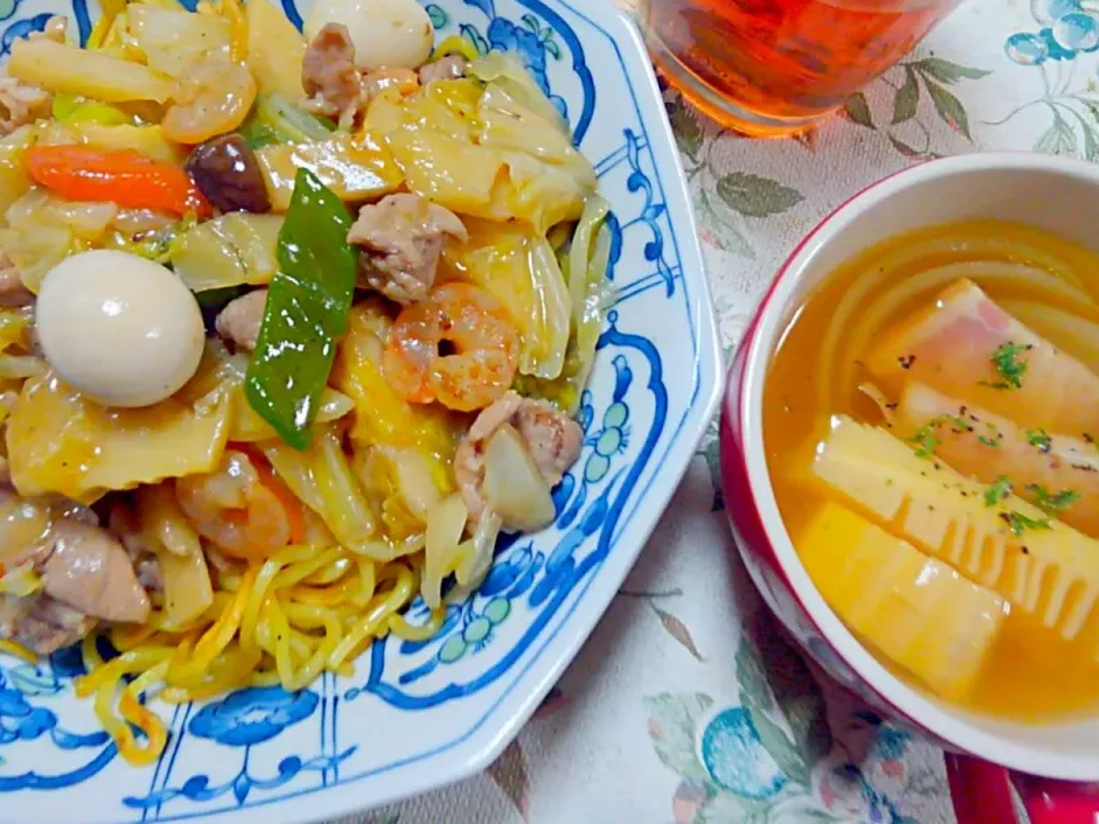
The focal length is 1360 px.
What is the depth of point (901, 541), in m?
0.25
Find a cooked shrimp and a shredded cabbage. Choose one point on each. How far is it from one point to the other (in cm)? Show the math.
Cooked shrimp: pixel (453, 349), depth ≈ 28.3 cm
Shredded cabbage: pixel (582, 308), depth ≈ 29.2 cm
Offset across the image ≈ 2.9 cm
Depth offset = 29.2 − 28.3 = 0.9 cm
Total distance = √(offset across the image² + depth offset²) = √(2.9² + 0.9²) = 3.0 cm
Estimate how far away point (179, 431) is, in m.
0.27
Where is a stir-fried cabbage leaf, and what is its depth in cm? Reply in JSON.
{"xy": [485, 152], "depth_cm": 28.9}
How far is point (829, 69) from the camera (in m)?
0.30
